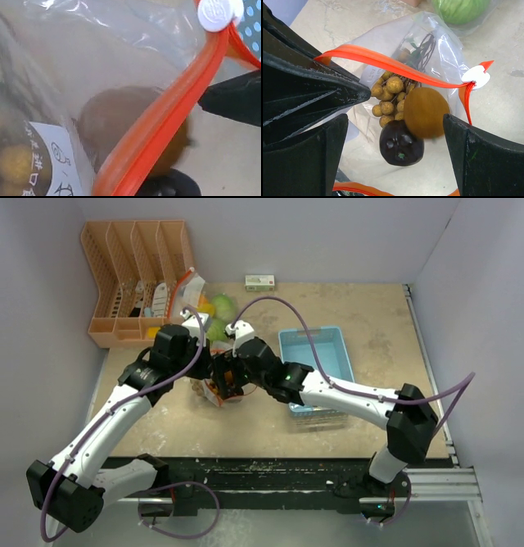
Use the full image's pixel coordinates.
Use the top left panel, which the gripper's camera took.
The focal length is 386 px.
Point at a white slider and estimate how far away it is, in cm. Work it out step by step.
Pixel: (221, 10)
Edge pixels: (197, 10), (242, 10)
Span in the image = 242 - 197 = 45 px
Physical span: about 1.7 cm
Distance = focal length * physical span / span in the image = 386 * 1.7 / 45 = 14.6 cm
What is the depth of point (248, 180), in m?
0.386
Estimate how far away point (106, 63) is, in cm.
35.0
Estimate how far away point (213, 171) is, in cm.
37.6
